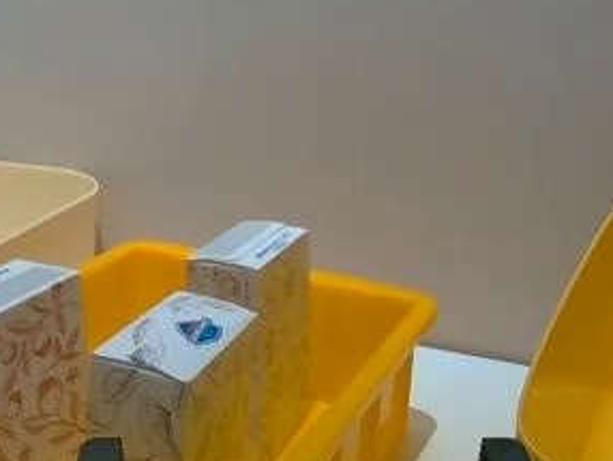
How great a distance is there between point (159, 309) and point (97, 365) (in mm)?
39

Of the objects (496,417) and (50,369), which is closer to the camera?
(50,369)

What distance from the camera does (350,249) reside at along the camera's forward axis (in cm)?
52.9

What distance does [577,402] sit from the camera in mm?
438

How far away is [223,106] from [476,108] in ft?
0.504

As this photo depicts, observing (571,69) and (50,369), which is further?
(571,69)

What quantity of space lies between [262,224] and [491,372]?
7.18 inches

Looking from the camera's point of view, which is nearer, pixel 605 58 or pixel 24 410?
pixel 24 410

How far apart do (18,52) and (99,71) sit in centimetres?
6.4

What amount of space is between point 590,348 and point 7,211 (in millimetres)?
398

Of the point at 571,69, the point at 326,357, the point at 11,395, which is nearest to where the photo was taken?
the point at 11,395

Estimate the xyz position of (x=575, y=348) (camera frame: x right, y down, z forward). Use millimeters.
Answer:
(127, 56, 405)

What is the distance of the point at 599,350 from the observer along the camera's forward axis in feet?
1.446

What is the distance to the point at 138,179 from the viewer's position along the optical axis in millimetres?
564

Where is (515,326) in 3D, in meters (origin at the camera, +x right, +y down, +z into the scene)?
(0.124, 0.058, 0.509)

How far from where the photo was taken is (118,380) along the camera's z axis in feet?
0.864

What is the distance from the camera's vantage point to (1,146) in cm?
59.6

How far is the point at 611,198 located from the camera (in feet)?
1.545

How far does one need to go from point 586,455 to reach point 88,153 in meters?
0.365

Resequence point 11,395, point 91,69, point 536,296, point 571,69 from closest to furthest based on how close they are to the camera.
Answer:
point 11,395, point 571,69, point 536,296, point 91,69

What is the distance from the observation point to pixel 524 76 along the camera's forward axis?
18.40 inches

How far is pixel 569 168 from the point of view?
1.554ft

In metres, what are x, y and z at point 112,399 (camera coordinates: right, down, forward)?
(-0.063, 0.055, 0.267)
